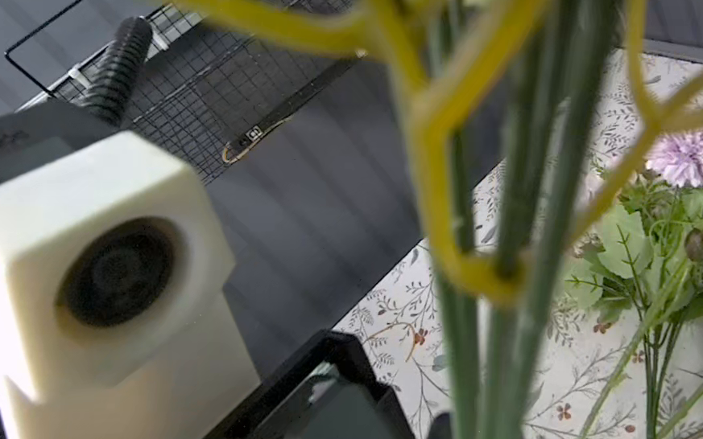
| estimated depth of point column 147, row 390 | 5.2 inches. |
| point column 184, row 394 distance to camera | 5.5 inches. |
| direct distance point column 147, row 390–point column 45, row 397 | 1.3 inches. |
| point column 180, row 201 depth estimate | 4.1 inches. |
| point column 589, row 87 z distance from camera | 2.0 inches. |
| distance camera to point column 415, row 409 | 22.1 inches. |
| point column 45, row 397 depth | 4.0 inches. |
